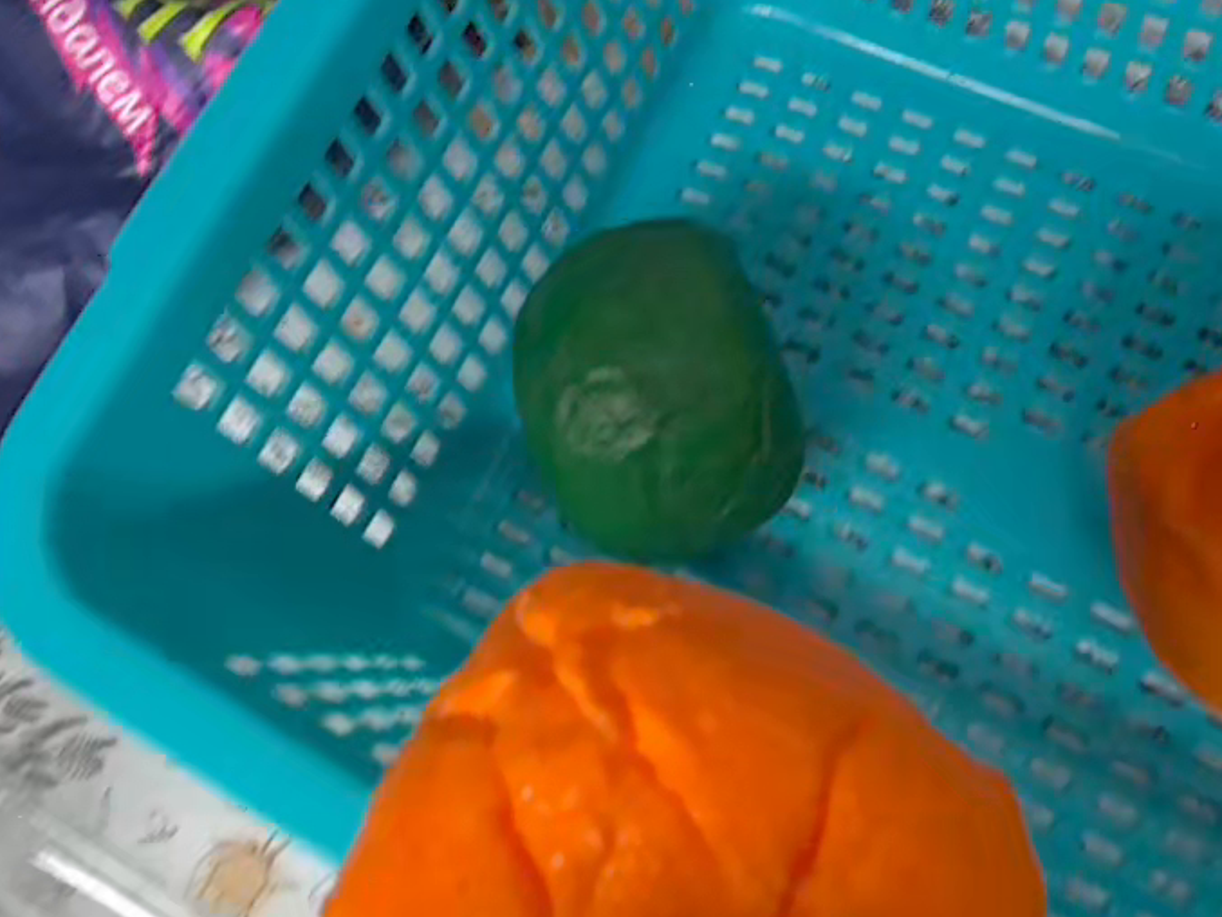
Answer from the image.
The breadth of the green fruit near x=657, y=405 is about 2.1 inches.
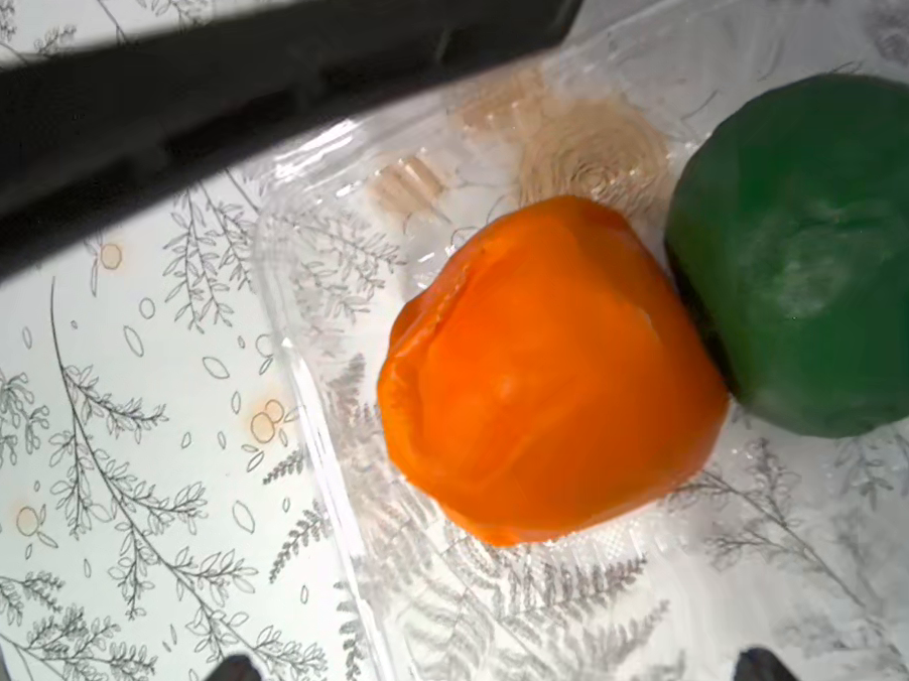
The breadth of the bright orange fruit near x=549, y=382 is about 2.5 inches.
